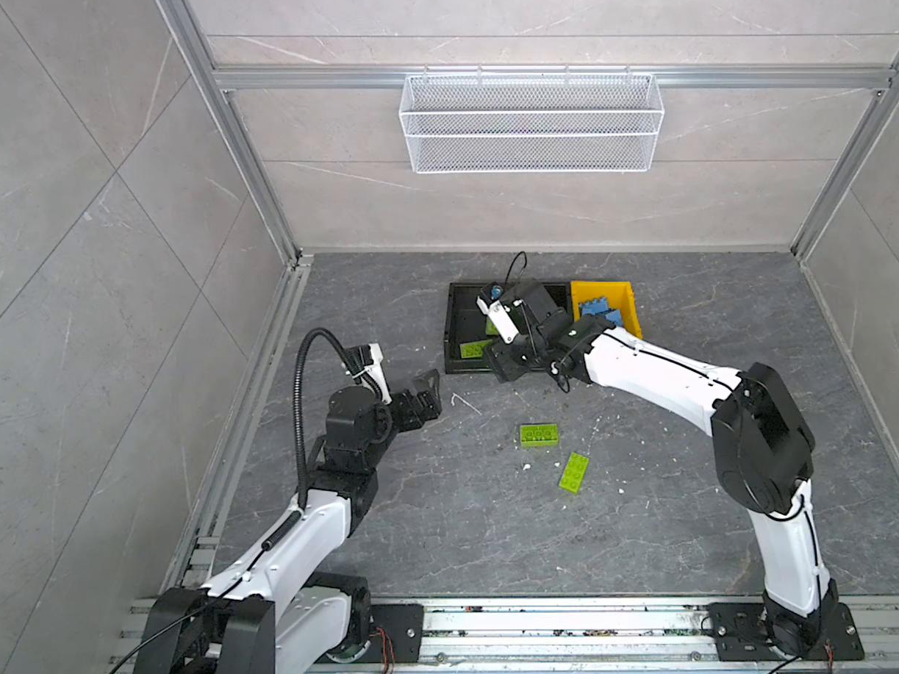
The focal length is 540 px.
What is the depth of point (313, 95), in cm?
97.7
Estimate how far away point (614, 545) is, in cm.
83.1
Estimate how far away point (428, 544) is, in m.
0.831
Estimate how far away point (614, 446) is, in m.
0.933
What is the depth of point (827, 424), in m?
0.963
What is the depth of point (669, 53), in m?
0.921
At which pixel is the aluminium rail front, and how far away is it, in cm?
(568, 654), 74.0 cm
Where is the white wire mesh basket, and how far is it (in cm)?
(460, 135), 101.3 cm
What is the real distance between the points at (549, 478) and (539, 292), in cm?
35.8
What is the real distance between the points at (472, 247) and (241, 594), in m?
0.900
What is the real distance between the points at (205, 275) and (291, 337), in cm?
20.4
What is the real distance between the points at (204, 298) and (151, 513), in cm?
35.3
